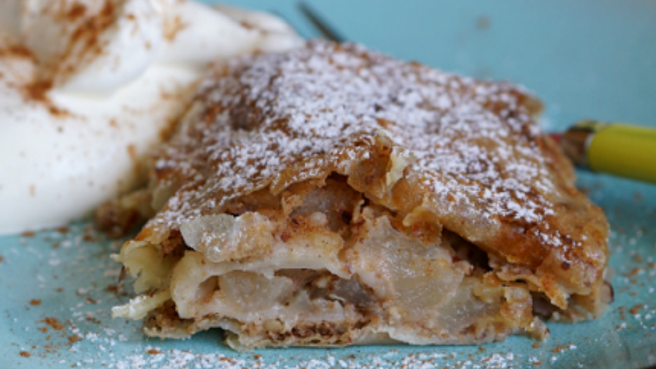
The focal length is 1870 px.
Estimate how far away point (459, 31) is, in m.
0.39
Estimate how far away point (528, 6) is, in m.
0.39
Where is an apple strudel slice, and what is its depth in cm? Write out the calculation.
Pixel: (362, 211)
Endpoints: (151, 202), (604, 220)
Size in pixels = √((604 - 151)² + (220 - 202)²) = 453 px
True size ≈ 7.2 cm
Distance from the camera = focal length × true size / size in pixels = 1870 × 7.2 / 453 = 29.7 cm
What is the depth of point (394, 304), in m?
0.29
